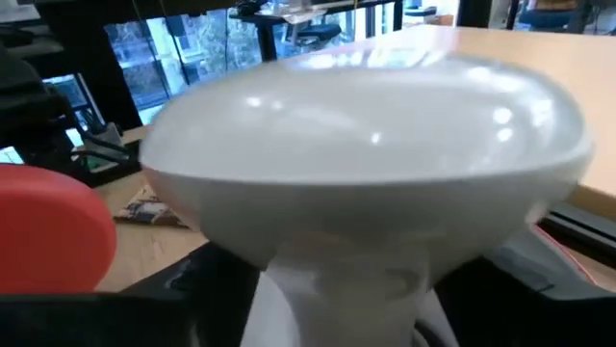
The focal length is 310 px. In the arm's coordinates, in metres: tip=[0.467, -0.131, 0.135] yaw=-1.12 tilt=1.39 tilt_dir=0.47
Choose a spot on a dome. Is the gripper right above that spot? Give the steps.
Dome: at (337, 280)
Where the gripper would land: below the image
Offset right in the image ~ -0.004 m
Offset up in the image ~ -0.036 m (measured in the arm's xy plane; from this camera angle, the point appears above the landing spot)
Image right, in the arm's axes = (cos(yaw), sin(yaw)) = (cos(-1.12), sin(-1.12)) = (0.436, -0.900)
Image up, in the arm's axes = (-sin(yaw), cos(yaw)) = (0.900, 0.436)
Move = offset right * image right + offset up * image up = -0.004 * (0.436, -0.900) + (-0.036) * (0.900, 0.436) = (-0.034, -0.012) m
New position = tip + move = (0.467, -0.131) + (-0.034, -0.012) = (0.433, -0.143) m
Length of the move = sqrt((-0.034)**2 + (-0.012)**2) = 0.036 m
Lined up (within 0.02 m)? 0.036 >= 0.02, so no
